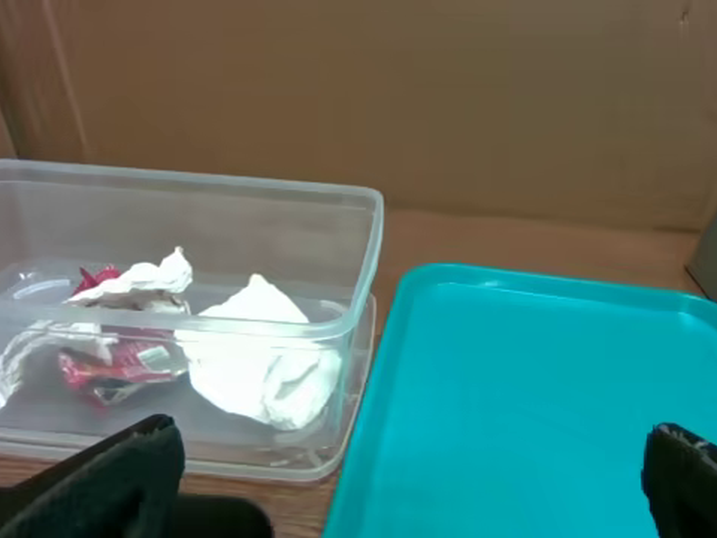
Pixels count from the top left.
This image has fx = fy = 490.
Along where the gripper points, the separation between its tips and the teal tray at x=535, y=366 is 228 millimetres.
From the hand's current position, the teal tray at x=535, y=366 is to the right.
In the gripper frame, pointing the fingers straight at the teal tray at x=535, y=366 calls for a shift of 91 millimetres right and 155 millimetres down.
